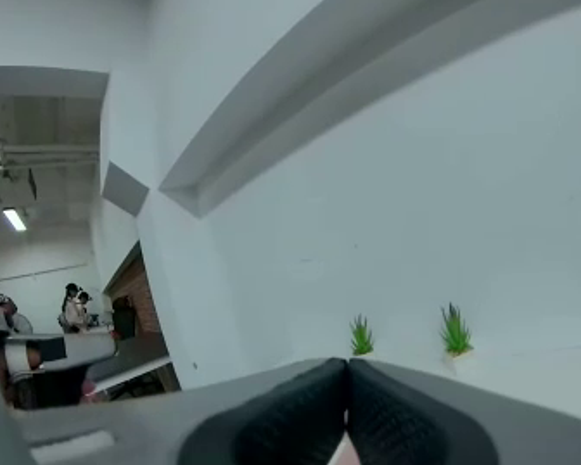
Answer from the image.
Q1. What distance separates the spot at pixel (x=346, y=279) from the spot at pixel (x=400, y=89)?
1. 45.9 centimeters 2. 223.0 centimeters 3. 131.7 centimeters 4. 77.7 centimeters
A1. 1

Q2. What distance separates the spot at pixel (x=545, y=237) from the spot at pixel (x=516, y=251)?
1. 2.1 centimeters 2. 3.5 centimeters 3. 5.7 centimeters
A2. 3

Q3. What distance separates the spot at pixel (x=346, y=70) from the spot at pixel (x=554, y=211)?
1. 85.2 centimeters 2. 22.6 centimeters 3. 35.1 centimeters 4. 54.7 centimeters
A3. 4

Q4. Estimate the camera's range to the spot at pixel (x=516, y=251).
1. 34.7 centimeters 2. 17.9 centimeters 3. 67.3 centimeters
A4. 1

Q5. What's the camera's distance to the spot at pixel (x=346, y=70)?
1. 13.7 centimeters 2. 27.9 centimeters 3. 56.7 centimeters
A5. 3

